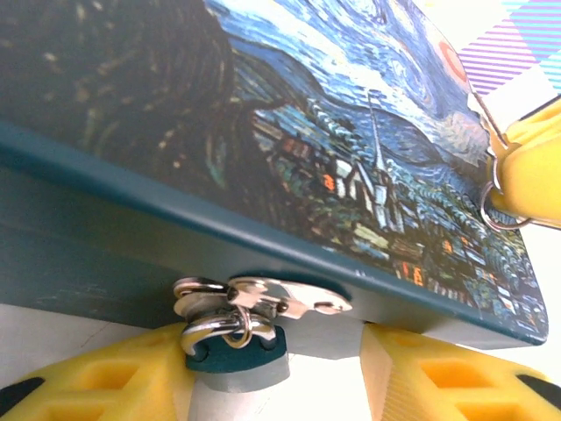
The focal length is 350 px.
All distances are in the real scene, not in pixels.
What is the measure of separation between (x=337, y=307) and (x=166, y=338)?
0.043m

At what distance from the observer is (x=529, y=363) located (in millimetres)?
259

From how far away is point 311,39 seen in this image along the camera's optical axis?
7.0 cm

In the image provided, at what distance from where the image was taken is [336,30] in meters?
0.079

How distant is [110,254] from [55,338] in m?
0.047

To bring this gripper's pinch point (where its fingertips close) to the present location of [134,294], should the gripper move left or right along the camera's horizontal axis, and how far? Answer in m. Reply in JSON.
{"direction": "left", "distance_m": 0.030}

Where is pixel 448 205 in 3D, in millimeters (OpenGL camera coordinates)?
(41, 1, -80)

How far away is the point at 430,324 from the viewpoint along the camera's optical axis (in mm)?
71

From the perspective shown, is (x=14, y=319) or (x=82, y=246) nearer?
(x=82, y=246)

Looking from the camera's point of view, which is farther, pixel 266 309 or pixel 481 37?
pixel 481 37

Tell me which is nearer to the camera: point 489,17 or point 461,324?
point 461,324

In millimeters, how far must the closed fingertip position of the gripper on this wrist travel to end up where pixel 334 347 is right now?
32

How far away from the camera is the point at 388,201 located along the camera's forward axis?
65 mm

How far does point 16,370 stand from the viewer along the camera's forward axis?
78mm

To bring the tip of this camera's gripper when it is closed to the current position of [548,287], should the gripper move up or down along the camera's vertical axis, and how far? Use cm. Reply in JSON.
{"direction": "down", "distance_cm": 4.5}

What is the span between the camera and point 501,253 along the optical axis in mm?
91

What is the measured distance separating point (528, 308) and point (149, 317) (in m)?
0.097

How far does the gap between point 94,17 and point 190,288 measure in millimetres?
46

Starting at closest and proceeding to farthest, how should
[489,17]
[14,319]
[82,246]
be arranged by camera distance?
1. [82,246]
2. [14,319]
3. [489,17]

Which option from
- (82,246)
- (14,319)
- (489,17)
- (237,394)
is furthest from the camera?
(489,17)

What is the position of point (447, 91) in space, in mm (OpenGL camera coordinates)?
(56, 39, -112)

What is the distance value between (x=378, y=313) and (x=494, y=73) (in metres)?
0.649

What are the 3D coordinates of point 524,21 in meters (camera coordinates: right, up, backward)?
(0.380, 0.290, -0.520)

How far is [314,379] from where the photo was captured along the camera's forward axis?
129mm

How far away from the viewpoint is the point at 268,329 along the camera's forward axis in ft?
0.237

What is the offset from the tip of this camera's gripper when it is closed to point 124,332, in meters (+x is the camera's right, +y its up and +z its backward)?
(-0.043, 0.002, -0.002)

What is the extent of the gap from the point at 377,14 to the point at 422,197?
0.061 m
